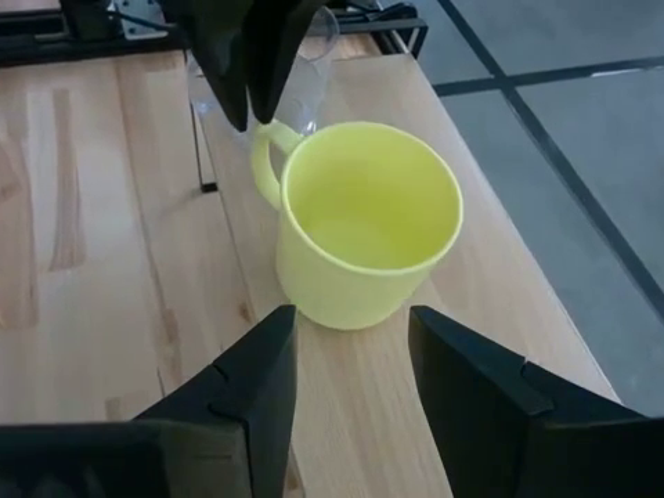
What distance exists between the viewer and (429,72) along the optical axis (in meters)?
1.979

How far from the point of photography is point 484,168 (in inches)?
68.85

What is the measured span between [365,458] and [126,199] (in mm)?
353

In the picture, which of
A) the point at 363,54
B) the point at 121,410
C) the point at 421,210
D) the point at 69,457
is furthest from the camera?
the point at 363,54

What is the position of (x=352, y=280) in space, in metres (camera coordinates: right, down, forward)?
(0.009, 0.014, 0.206)

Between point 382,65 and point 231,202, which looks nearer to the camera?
point 231,202

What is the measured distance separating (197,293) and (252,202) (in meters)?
0.155

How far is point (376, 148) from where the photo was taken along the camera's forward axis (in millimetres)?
237

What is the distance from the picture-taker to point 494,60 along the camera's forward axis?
209.5 cm

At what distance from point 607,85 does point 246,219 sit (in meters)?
2.413

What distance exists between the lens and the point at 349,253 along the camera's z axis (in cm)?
27.9

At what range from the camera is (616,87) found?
2144 mm

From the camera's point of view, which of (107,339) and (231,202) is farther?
(107,339)

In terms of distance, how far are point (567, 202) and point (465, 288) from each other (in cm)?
166.0

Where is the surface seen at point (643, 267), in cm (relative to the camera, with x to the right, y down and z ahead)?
(112.5, 6.7, 163.9)

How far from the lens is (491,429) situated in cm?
7.1

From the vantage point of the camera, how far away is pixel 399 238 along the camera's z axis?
26.4 centimetres

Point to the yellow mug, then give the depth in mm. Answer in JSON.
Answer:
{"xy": [370, 222], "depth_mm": 272}
